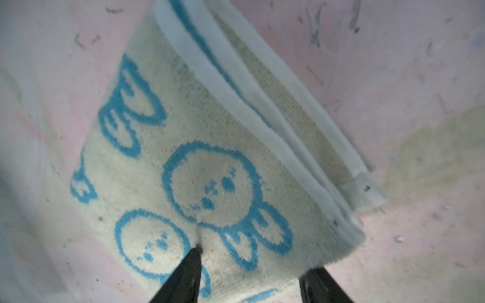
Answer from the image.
(1) distance camera the towel at [218, 160]
I need it in millimeters.
Solution: 93
(2) alignment move for the towel at [218, 160]? I need it in millimeters. Use signs: + is right and down.
Solution: (-15, -45)
